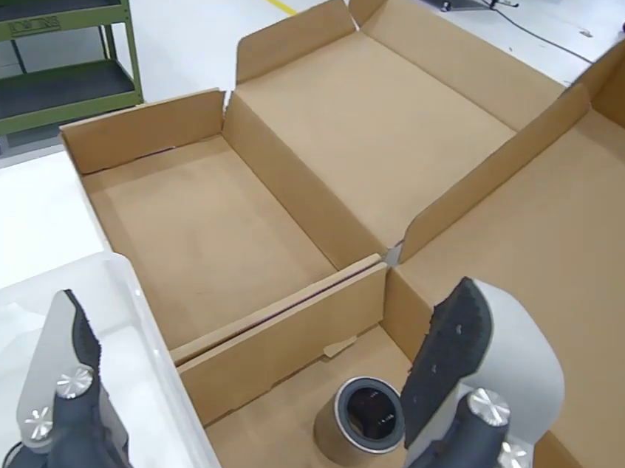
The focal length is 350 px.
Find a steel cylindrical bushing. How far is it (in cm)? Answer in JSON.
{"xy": [375, 421], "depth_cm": 24.7}
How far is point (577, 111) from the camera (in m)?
0.250
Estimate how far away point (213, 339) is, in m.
0.258
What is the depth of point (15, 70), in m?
1.372
